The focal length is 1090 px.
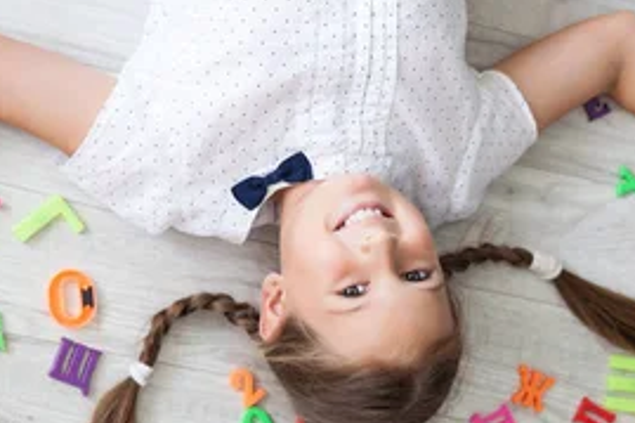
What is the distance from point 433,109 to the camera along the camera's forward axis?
116 cm

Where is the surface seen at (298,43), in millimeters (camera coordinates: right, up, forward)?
(-19, 170, 1108)

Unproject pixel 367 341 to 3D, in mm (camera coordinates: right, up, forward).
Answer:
(47, -122, 1030)

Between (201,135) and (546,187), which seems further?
(546,187)

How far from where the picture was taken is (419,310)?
1028 mm

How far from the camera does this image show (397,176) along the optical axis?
116cm

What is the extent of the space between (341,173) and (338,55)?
121mm

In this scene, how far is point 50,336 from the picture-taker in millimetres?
1229

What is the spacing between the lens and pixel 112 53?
4.13ft

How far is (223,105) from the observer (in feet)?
3.61

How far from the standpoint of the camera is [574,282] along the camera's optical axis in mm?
1302

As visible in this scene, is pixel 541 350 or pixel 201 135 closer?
pixel 201 135

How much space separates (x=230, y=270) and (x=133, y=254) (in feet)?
0.36

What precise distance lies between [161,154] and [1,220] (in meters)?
0.23

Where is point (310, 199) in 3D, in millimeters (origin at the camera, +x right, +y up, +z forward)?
(-7, 12, 1104)

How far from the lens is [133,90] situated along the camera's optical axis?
1.14 meters

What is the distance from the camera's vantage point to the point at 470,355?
129 cm

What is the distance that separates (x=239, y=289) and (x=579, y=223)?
1.40ft

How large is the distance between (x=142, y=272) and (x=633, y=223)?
1.98 ft

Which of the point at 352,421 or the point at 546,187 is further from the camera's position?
the point at 546,187

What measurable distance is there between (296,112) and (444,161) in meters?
0.17
